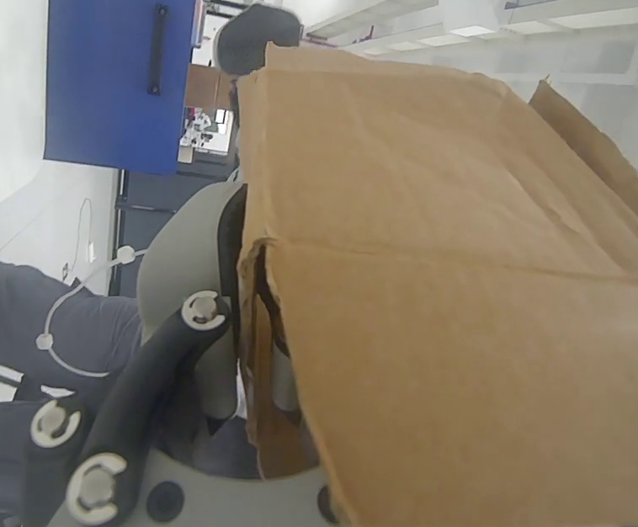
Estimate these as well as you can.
Q1. Out of the spot at 331,27 and the spot at 595,75, which one is the farther away?
A1. spot at 331,27

Q2. The spot at 507,61 and the spot at 598,19: distance? [m] Leave out the unit.
A2. 1.3

Q3. Report the depth value at the spot at 154,4. [m] Leave out the unit.
A3. 0.6

Q4. How far off is the spot at 507,61 from whoever took this picture? [m] Leave out the unit.
A4. 6.1

Q5. Does the spot at 172,168 fall at a range of less than 0.31 meters from the camera? Reply YES or NO.
A5. NO

